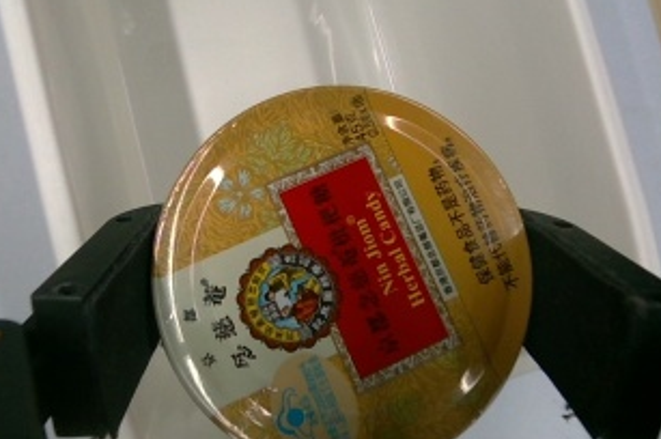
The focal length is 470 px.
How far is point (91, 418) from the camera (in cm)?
6.9
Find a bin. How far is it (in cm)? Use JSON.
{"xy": [285, 37], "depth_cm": 27.2}
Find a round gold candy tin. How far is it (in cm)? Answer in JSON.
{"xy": [343, 272], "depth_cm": 8.0}
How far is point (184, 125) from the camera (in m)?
0.26
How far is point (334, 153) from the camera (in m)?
0.08
